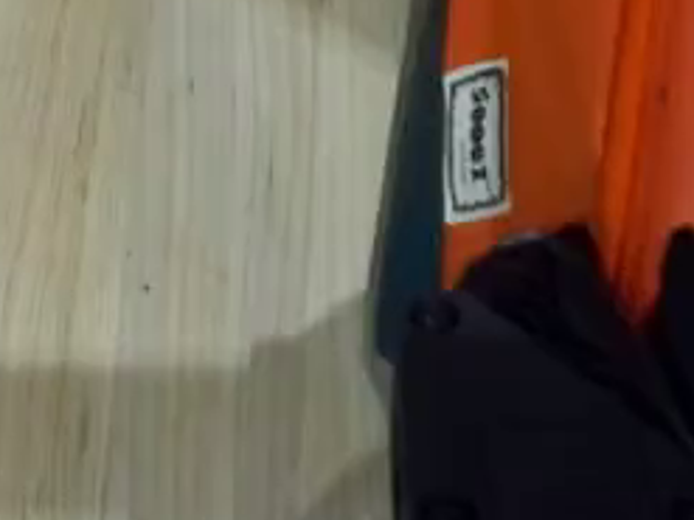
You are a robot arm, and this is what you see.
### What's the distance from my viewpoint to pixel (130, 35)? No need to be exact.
27 cm, roughly.

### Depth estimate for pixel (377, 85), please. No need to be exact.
28 cm.

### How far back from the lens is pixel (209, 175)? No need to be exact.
Depth: 27 cm.

